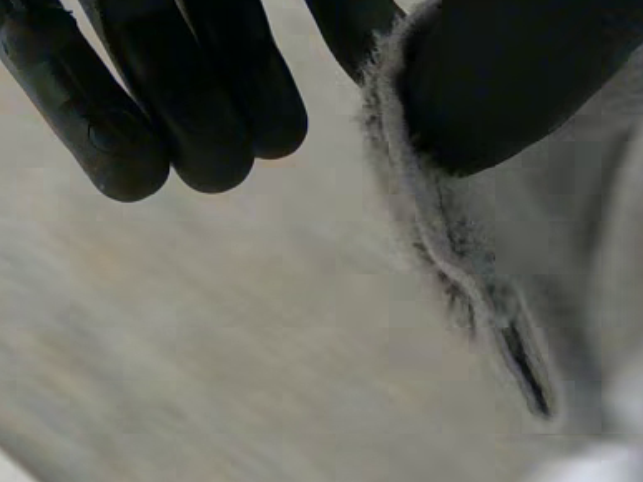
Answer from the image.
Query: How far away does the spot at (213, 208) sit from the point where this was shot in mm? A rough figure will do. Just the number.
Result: 543
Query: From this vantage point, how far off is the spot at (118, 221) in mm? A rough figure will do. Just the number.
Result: 549
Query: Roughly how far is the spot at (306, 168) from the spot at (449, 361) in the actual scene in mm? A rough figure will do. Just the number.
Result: 203
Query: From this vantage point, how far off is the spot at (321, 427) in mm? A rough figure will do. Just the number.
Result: 565
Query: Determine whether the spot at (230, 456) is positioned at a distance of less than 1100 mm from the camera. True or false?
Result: True
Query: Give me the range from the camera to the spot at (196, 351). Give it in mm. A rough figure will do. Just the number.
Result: 556
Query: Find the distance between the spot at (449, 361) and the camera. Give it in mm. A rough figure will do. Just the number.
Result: 565
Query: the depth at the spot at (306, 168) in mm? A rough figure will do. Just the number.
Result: 544
